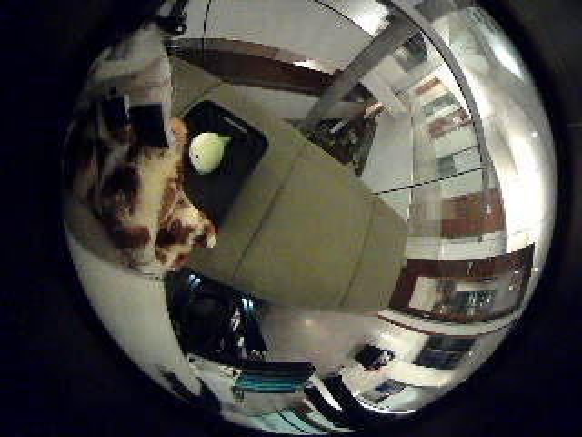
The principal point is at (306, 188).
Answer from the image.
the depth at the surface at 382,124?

468.3 centimeters

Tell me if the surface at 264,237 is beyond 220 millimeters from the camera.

yes

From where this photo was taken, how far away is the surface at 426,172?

222.7 centimeters

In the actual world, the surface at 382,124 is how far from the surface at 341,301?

584.3 centimeters

